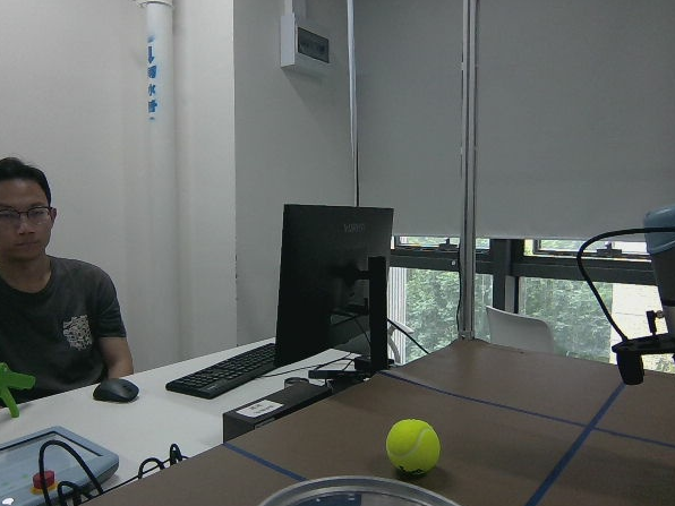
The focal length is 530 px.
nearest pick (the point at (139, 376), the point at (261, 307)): The point at (139, 376).
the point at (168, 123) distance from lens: 2.5 metres.
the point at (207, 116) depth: 2.4 metres.
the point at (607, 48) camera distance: 2.3 metres.
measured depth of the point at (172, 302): 2.6 metres.
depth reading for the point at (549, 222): 2.4 metres.
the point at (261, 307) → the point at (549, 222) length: 1.4 metres.
